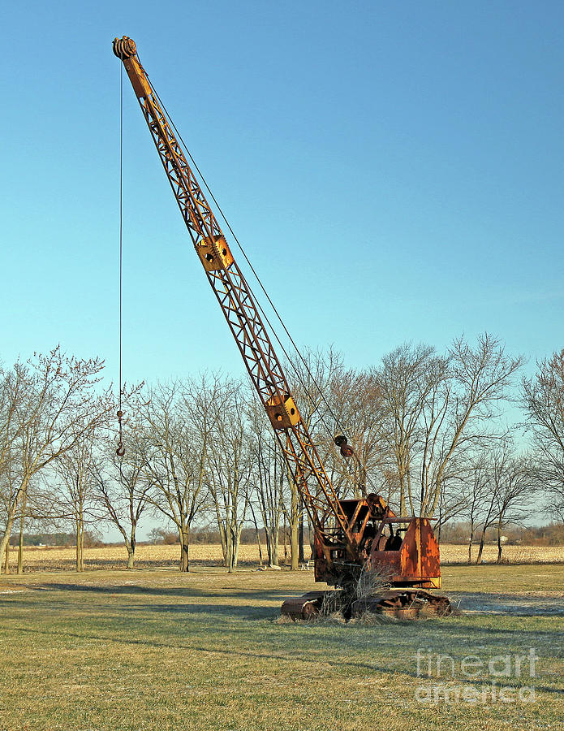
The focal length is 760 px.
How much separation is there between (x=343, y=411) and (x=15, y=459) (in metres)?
20.8

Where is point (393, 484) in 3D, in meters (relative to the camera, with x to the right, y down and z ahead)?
(7.34, 7.79, 49.72)

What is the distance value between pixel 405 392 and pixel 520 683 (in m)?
42.0

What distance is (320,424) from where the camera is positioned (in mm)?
50375

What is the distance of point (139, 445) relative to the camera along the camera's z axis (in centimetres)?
5181

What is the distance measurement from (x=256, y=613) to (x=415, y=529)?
17.4 ft

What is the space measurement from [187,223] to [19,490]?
13.9 metres

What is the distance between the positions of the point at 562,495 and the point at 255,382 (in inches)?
1298

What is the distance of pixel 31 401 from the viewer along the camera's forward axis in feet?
112

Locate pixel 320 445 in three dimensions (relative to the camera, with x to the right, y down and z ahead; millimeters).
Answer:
(2394, 4913, 46656)

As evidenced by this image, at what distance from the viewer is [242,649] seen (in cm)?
1398

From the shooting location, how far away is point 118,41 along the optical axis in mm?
22234

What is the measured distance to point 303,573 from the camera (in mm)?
47156

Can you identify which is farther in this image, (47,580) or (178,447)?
(178,447)

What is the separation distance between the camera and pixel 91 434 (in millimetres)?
33031

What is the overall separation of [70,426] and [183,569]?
2093 cm

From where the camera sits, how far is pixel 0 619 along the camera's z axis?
21062mm

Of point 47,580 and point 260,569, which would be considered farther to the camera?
point 260,569

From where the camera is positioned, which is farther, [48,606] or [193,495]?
[193,495]

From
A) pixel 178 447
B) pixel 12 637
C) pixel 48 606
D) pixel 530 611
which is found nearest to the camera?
pixel 12 637

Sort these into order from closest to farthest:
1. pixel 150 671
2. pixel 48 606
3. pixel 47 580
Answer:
pixel 150 671
pixel 48 606
pixel 47 580

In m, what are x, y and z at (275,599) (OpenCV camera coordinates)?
(-0.24, 8.66, 28.17)

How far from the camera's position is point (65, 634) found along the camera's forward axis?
55.0 feet
